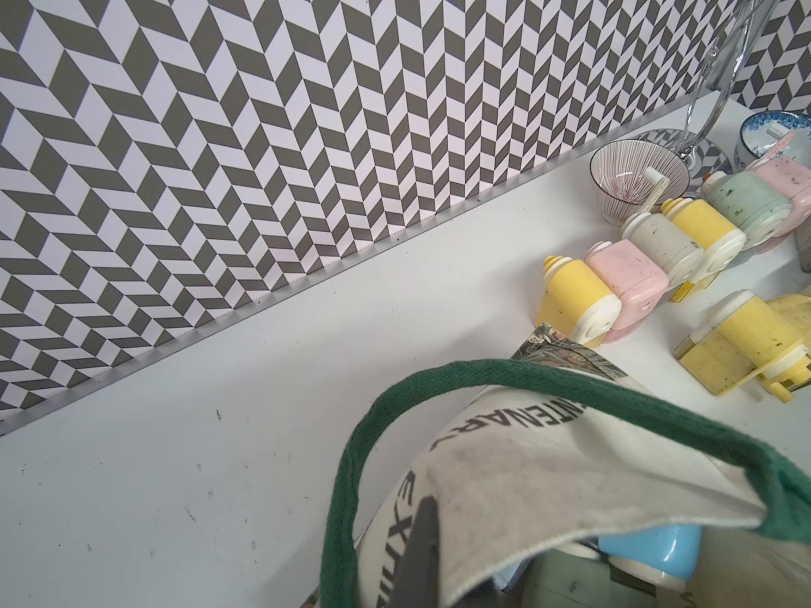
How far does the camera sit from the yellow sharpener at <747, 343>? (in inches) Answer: roughly 13.0 in
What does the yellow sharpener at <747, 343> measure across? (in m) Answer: roughly 0.108 m
